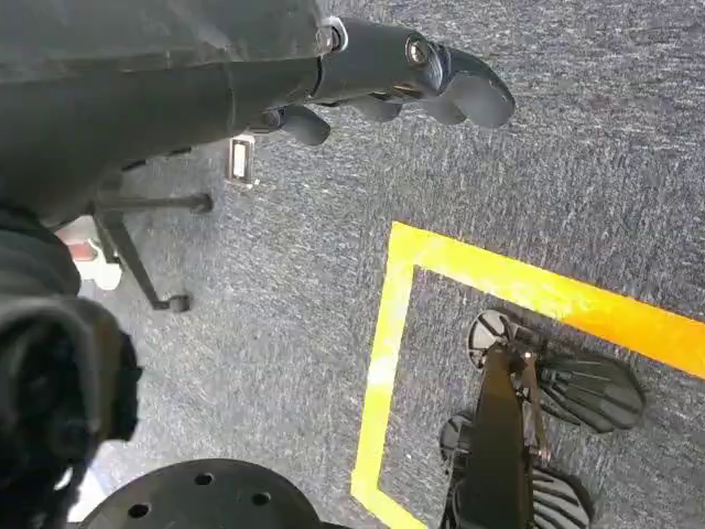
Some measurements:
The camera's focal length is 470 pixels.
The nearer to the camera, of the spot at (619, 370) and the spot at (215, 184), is the spot at (619, 370).
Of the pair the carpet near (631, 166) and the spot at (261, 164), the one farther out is the spot at (261, 164).
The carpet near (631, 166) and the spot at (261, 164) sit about 76.4 centimeters from each other.
